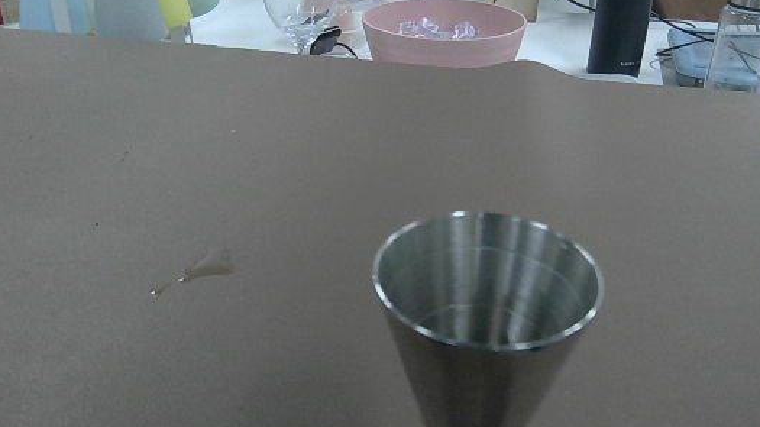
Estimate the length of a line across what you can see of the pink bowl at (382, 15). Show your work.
Actual size ≈ 17.9 cm
Edges: (363, 25), (522, 38)
Size in the image = √((522 - 363)² + (38 - 25)²) = 160 px
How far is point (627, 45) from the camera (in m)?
0.88
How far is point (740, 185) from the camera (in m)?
0.43
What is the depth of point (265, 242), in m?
0.36
